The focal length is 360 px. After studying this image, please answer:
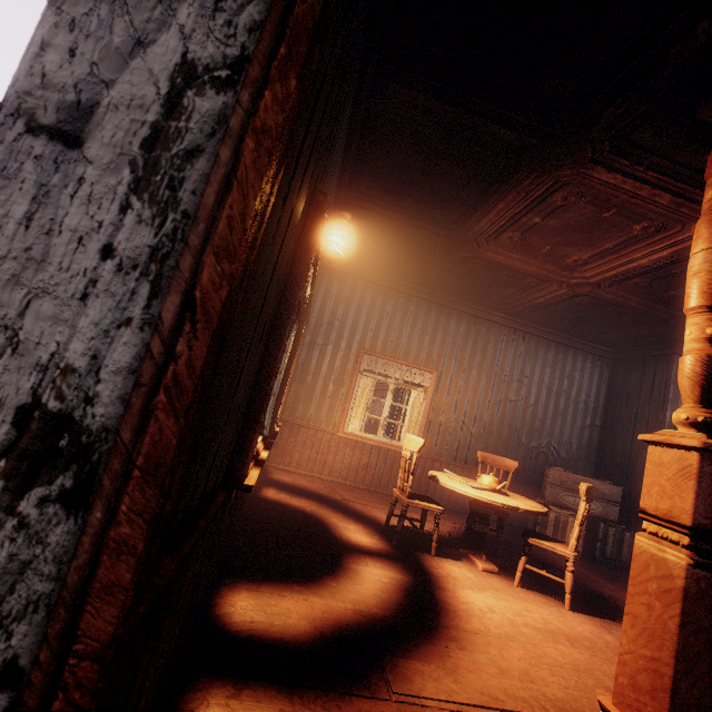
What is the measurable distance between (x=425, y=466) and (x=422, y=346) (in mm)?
2280

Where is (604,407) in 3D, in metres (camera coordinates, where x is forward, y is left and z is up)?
(7.47, -5.22, -1.09)

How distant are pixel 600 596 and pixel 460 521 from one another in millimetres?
2133

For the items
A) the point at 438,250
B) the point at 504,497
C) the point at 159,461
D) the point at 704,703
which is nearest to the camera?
the point at 159,461

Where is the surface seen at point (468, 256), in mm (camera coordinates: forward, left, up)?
(5305, -1683, 1484)

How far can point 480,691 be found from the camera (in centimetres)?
200

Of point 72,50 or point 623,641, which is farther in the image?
point 623,641

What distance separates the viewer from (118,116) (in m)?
0.45

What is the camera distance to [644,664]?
1.79 meters

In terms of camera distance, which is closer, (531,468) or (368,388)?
(368,388)

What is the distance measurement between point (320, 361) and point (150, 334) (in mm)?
6191

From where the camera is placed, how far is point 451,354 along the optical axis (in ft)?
23.1

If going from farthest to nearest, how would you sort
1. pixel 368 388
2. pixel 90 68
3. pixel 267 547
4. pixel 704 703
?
1. pixel 368 388
2. pixel 267 547
3. pixel 704 703
4. pixel 90 68

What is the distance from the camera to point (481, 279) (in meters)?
5.96

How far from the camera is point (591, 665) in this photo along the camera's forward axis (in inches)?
102

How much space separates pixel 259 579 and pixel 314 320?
4.68 m

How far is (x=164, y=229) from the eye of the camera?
1.46 feet

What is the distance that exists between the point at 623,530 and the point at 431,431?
3442 millimetres

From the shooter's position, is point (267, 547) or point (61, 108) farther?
point (267, 547)

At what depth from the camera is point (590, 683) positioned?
2.38 m

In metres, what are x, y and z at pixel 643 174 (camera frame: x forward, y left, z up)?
(3.10, -2.51, 1.59)

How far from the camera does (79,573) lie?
378 mm

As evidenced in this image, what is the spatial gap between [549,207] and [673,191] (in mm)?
1008
